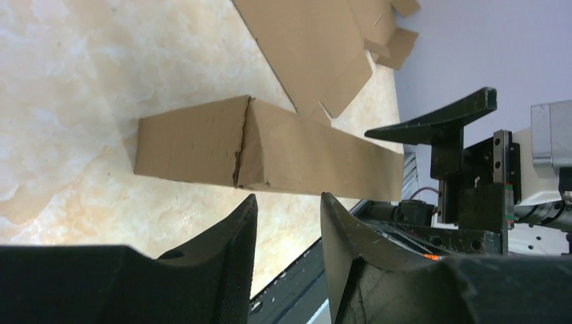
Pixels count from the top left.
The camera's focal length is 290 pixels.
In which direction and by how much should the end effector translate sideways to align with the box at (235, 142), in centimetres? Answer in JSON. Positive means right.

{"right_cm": -3.7}

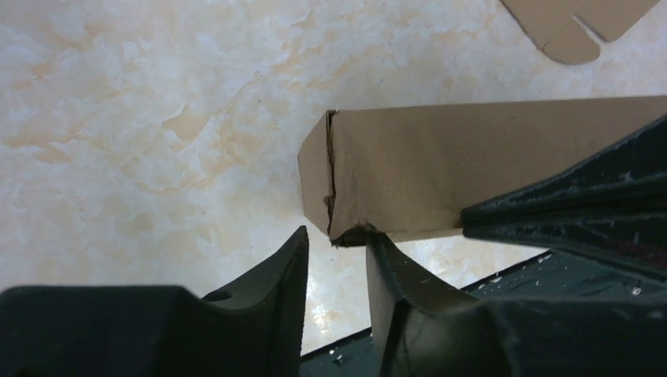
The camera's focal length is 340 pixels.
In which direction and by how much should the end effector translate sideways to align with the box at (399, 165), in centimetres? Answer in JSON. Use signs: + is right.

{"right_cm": 2.4}

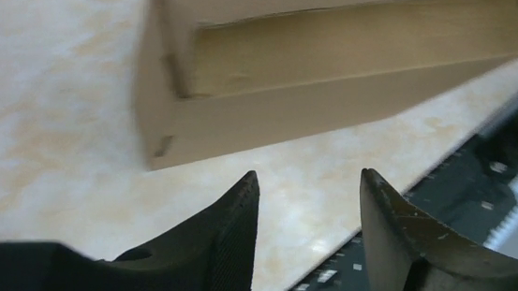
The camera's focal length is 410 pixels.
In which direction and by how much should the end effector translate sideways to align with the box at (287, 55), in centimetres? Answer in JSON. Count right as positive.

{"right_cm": -1.2}

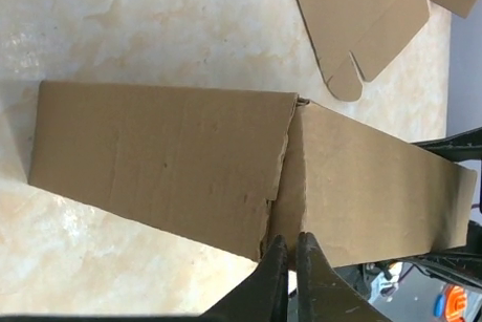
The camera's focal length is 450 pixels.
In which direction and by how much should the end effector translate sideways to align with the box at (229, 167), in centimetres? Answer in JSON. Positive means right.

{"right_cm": -2.5}

